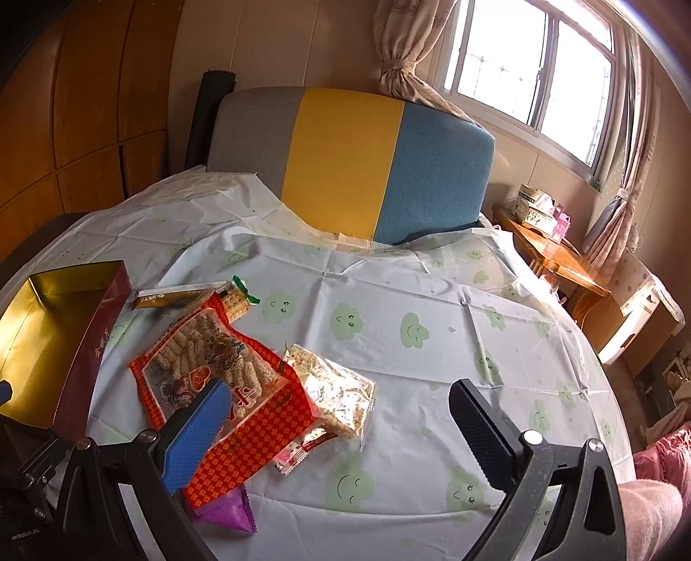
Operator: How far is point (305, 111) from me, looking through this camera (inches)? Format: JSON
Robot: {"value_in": 31.1}
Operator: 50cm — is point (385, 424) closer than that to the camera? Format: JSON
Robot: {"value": true}
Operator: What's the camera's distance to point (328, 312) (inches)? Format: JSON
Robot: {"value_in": 14.6}
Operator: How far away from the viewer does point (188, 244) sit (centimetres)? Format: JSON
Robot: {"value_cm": 42.5}
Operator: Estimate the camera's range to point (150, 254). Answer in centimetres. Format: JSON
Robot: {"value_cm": 39.4}
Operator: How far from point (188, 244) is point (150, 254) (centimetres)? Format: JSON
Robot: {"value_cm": 7.9}
